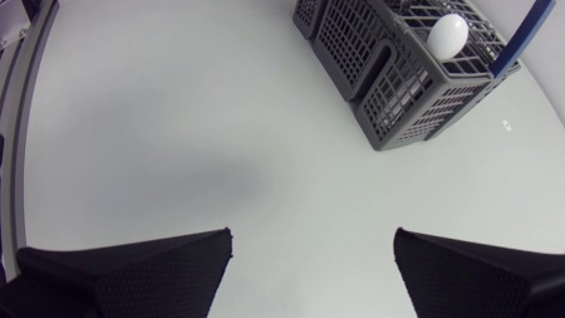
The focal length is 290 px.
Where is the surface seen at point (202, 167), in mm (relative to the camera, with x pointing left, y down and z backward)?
(68, 7, -236)

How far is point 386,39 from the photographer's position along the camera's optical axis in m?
0.204

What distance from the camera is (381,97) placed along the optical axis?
0.236 metres

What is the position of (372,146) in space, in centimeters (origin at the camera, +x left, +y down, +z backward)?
(-8.8, -1.3, -27.2)

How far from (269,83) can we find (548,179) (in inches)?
17.62

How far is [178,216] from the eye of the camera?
215 mm

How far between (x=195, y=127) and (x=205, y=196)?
66 millimetres

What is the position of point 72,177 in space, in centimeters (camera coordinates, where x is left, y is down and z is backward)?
(19.5, 1.6, -21.0)

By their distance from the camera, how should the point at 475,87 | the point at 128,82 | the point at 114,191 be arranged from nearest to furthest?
the point at 475,87 → the point at 114,191 → the point at 128,82

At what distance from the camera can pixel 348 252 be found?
0.730ft

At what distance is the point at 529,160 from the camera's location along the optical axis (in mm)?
313

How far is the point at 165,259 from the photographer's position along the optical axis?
0.064 m

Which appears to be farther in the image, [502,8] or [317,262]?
[502,8]

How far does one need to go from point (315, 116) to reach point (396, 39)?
111mm

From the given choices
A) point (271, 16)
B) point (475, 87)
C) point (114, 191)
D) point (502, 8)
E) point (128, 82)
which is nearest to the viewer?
point (475, 87)

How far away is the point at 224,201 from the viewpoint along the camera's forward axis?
0.743 feet

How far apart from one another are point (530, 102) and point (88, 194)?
67.7 centimetres

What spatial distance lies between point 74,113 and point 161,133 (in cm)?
11.0

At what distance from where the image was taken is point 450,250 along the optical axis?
6.3cm

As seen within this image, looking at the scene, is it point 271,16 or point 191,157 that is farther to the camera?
point 271,16

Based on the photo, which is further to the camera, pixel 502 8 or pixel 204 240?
pixel 502 8

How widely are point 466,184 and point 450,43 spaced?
7.24 inches

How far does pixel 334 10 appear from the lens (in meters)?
0.256
